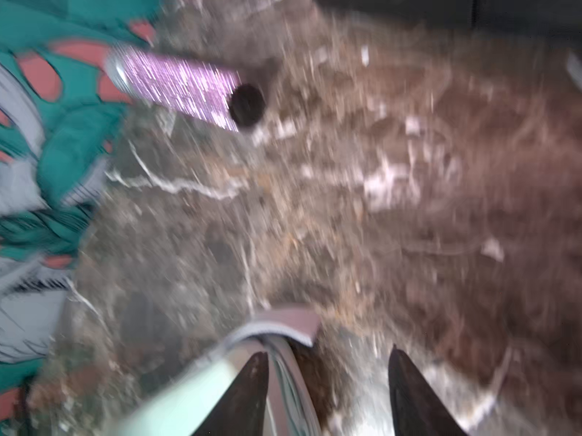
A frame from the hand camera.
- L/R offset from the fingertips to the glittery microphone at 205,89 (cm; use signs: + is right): -10
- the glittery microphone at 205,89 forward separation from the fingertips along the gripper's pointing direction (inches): 6
